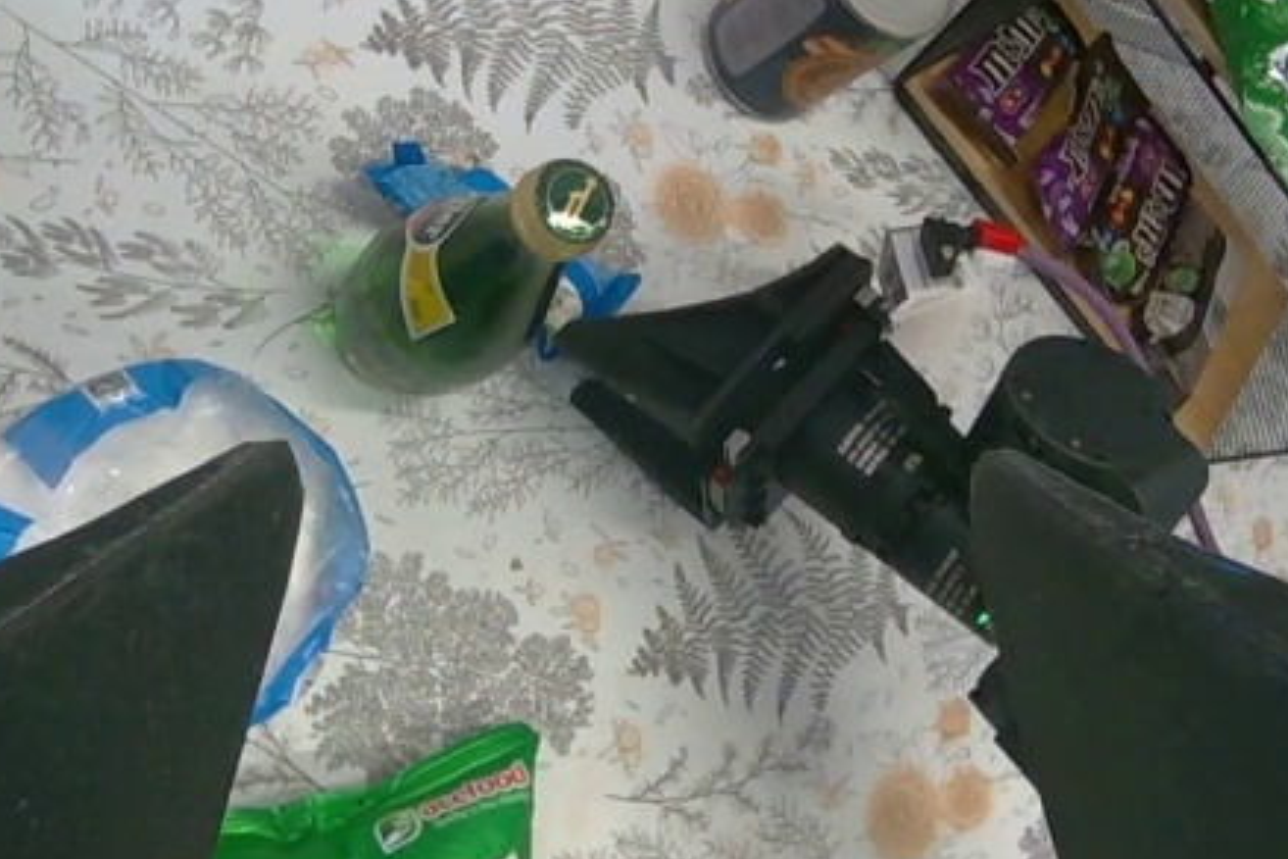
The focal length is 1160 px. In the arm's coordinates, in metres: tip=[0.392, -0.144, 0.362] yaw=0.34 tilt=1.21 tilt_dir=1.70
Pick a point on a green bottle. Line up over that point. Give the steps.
Green bottle: at (445, 295)
Going straight down, the gripper lands at: (211, 592)
Offset right in the image ~ 0.045 m
Offset up in the image ~ 0.090 m
Image right, in the arm's axes = (cos(yaw), sin(yaw)) = (cos(0.34), sin(0.34)) = (0.943, 0.333)
Image up, in the arm's axes = (-sin(yaw), cos(yaw)) = (-0.333, 0.943)
Move = offset right * image right + offset up * image up = 0.045 * (0.943, 0.333) + 0.090 * (-0.333, 0.943) = (0.012, 0.100) m
New position = tip + move = (0.392, -0.144) + (0.012, 0.100) = (0.404, -0.044) m
Distance to move = sqrt(0.012**2 + 0.100**2) = 0.101 m
Already lined up (within 0.02 m)? 0.101 >= 0.02, so no
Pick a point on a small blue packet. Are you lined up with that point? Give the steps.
Small blue packet: at (407, 177)
Going straight down, the gripper lands at: (211, 592)
Offset right in the image ~ 0.054 m
Offset up in the image ~ 0.165 m
Image right, in the arm's axes = (cos(yaw), sin(yaw)) = (cos(0.34), sin(0.34)) = (0.943, 0.333)
Image up, in the arm's axes = (-sin(yaw), cos(yaw)) = (-0.333, 0.943)
Move = offset right * image right + offset up * image up = 0.054 * (0.943, 0.333) + 0.165 * (-0.333, 0.943) = (-0.004, 0.174) m
New position = tip + move = (0.392, -0.144) + (-0.004, 0.174) = (0.388, 0.030) m
Distance to move = sqrt((-0.004)**2 + 0.174**2) = 0.174 m
Lined up (within 0.02 m)? 0.174 >= 0.02, so no
